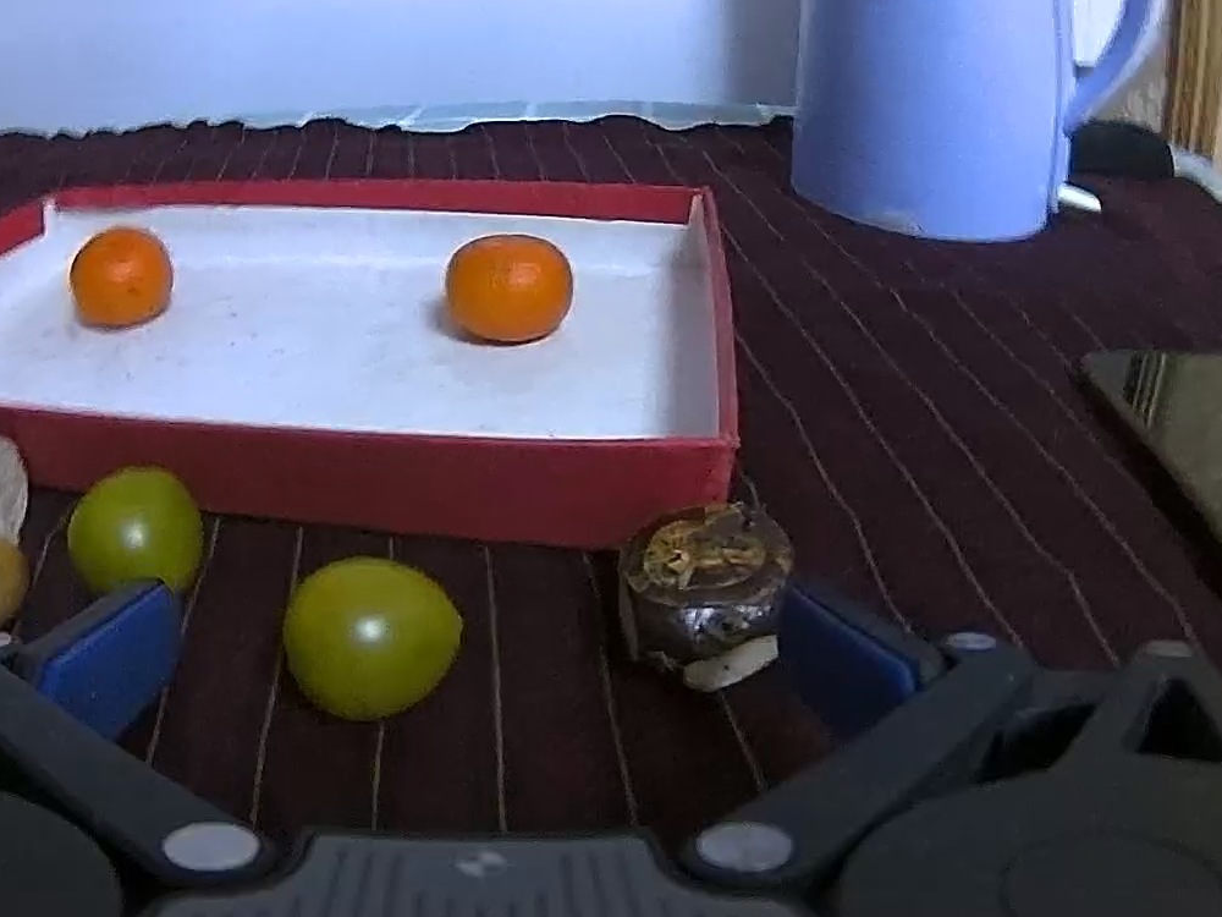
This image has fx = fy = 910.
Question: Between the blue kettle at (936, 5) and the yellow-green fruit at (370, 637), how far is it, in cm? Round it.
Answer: 39 cm

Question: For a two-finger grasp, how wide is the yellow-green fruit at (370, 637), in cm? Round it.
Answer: 3 cm

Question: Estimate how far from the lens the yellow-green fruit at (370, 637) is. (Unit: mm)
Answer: 164 mm

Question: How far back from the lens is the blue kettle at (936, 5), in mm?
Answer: 372 mm

